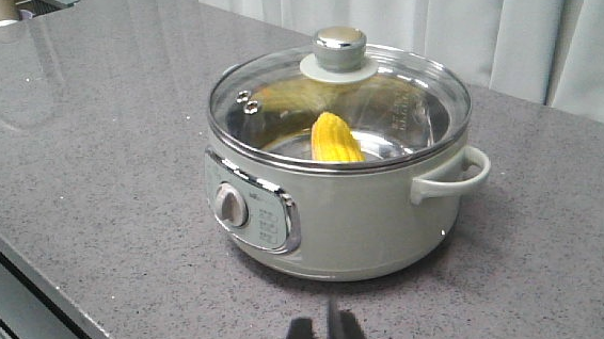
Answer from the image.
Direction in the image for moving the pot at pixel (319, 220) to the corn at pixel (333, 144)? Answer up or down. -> up
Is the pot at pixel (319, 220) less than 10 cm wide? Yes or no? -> No
